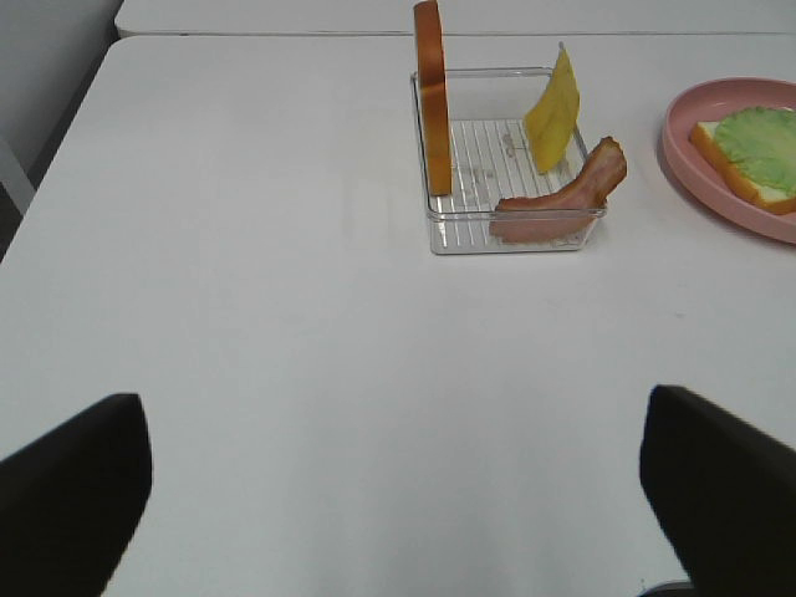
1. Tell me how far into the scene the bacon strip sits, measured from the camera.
45.1 centimetres
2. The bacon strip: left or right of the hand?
right
